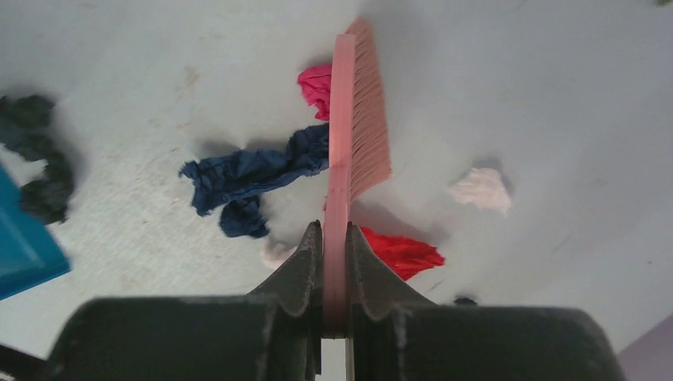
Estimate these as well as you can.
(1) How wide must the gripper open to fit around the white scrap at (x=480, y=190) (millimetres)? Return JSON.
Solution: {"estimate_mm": 37}
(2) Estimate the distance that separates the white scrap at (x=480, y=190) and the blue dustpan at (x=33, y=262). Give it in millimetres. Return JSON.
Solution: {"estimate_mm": 350}
